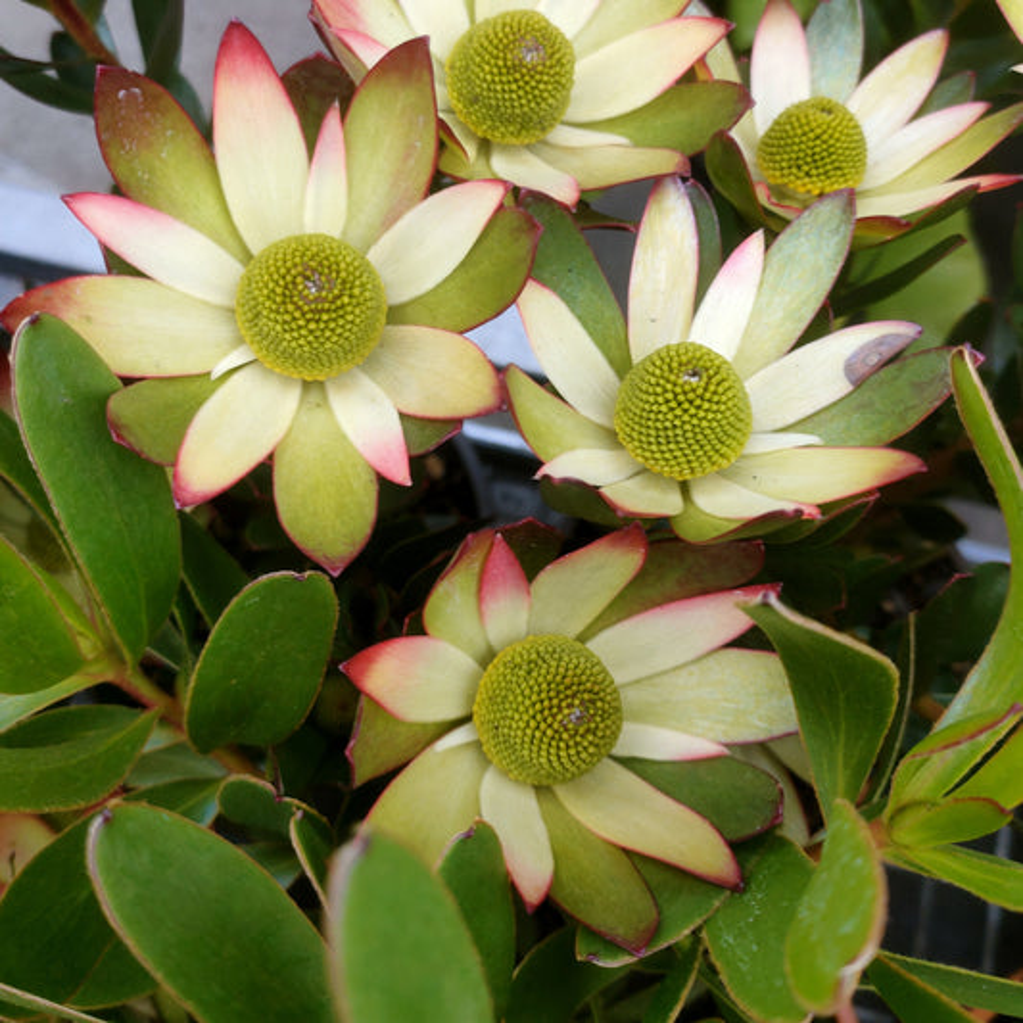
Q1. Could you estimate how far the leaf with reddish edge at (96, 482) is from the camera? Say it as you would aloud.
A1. twenty-two centimetres

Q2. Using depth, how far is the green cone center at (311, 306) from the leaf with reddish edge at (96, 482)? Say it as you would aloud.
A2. four centimetres

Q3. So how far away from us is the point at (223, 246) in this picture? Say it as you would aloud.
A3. twenty-four centimetres

